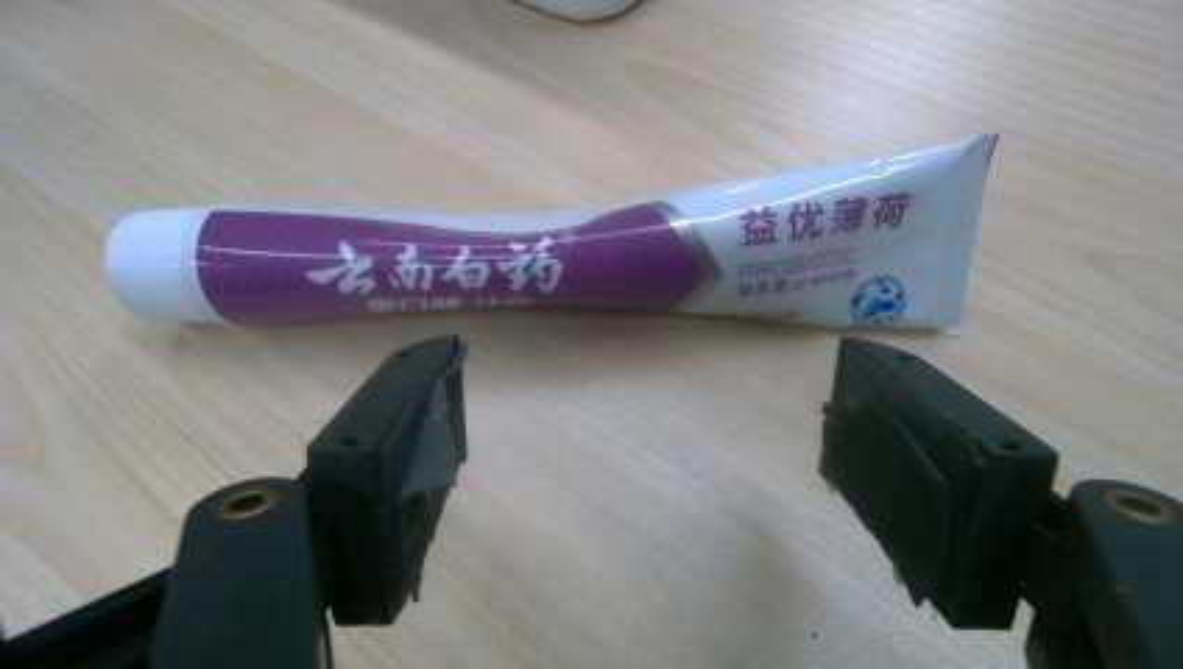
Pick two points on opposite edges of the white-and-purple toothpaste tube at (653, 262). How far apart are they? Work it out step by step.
True size ≈ 19.1 cm
Opposite edges: (133, 310), (975, 233)
Size in pixels = √((975 − 133)² + (310 − 233)²) = 846 px
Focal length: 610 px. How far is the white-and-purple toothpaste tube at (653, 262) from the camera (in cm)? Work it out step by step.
Distance from the camera = focal length × true size / size in pixels = 610 × 19.1 / 846 = 13.8 cm
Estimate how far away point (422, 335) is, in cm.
15.2
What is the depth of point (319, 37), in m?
0.216
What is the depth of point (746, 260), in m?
0.128
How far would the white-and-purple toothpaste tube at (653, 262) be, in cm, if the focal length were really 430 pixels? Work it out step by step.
Distance from the camera = focal length × true size / size in pixels = 430 × 19.1 / 846 = 9.7 cm
